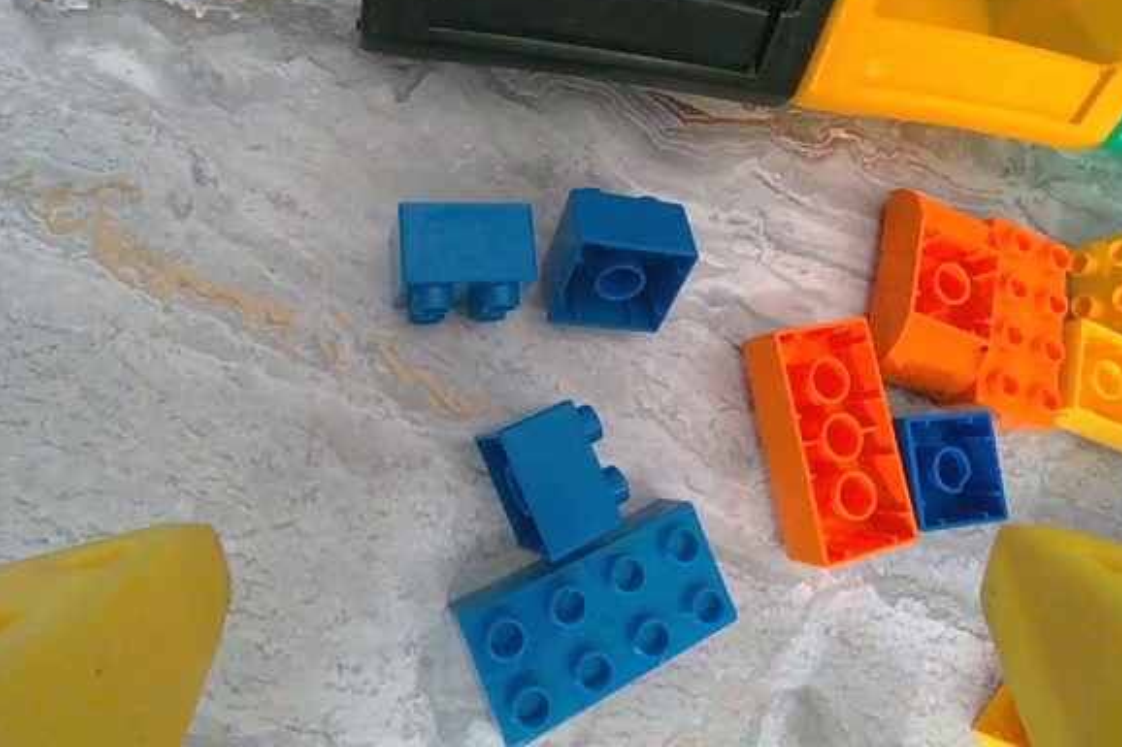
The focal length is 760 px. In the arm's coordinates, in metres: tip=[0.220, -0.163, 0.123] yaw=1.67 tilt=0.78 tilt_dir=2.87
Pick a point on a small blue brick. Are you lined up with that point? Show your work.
Small blue brick: at (550, 476)
Going straight down, the gripper lands at: (458, 528)
Gap right in the image ≈ 0.015 m
Gap up in the image ≈ 0.013 m
Image right, in the arm's axes = (cos(yaw), sin(yaw)) = (cos(1.67), sin(1.67)) = (-0.099, 0.995)
Image up, in the arm's axes = (-sin(yaw), cos(yaw)) = (-0.995, -0.099)
Move = gap right × image right + gap up × image up = 0.015 × (-0.099, 0.995) + 0.013 × (-0.995, -0.099) = (-0.014, 0.014) m
New position = tip + move = (0.220, -0.163) + (-0.014, 0.014) = (0.206, -0.149) m
Distance to move = √((-0.014)² + 0.014²) = 0.01980 m
Lined up (within 0.02 m)? 0.01980 < 0.02, so yes
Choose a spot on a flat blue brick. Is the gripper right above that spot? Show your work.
Flat blue brick: at (589, 621)
Going straight down, the gripper lands at: (458, 528)
Gap right in the image ≈ 0.029 m
Gap up in the image ≈ -0.021 m
Image right, in the arm's axes = (cos(yaw), sin(yaw)) = (cos(1.67), sin(1.67)) = (-0.099, 0.995)
Image up, in the arm's axes = (-sin(yaw), cos(yaw)) = (-0.995, -0.099)
Move = gap right × image right + gap up × image up = 0.029 × (-0.099, 0.995) + (-0.021) × (-0.995, -0.099) = (0.018, 0.031) m
New position = tip + move = (0.220, -0.163) + (0.018, 0.031) = (0.238, -0.132) m
Distance to move = √(0.018² + 0.031²) = 0.036 m
Lined up (within 0.02 m)? 0.036 ≥ 0.02, so no
